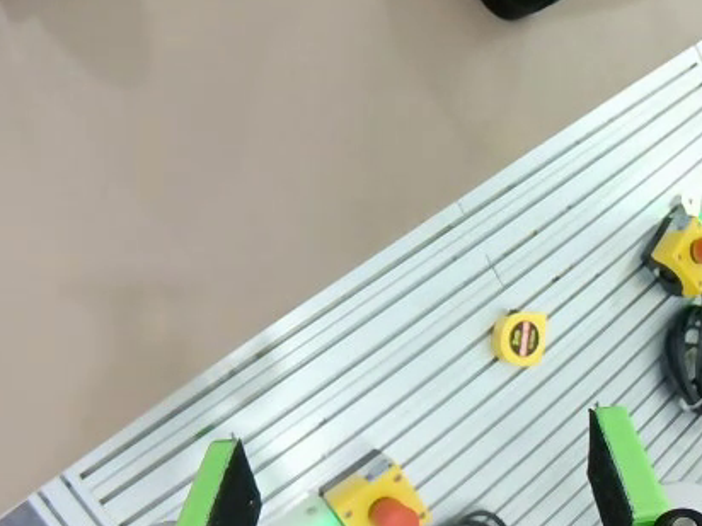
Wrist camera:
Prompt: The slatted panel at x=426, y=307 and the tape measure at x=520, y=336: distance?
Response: 0.109 metres

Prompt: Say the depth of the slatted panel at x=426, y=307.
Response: 0.633 metres

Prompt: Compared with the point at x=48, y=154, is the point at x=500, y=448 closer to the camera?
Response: no

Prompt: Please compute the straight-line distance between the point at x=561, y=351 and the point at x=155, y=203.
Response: 0.487 metres

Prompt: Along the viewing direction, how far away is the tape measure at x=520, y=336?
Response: 0.645 metres

